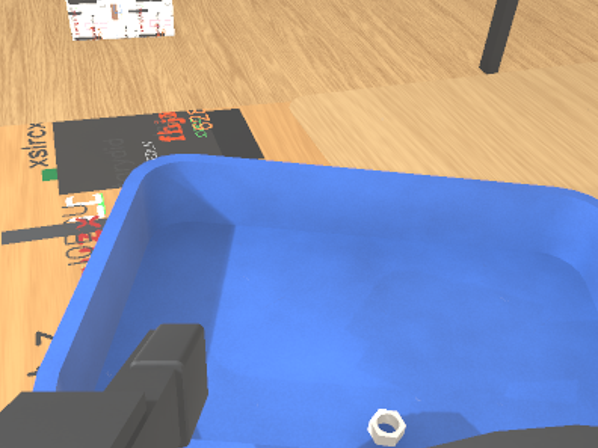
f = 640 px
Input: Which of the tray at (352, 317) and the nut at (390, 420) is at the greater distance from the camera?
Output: The tray is further.
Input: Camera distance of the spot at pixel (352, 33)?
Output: Roughly 106.8 in.
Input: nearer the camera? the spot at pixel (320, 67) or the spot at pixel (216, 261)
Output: Going with the spot at pixel (216, 261).
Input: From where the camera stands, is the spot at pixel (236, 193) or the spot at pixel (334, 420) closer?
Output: The spot at pixel (334, 420).
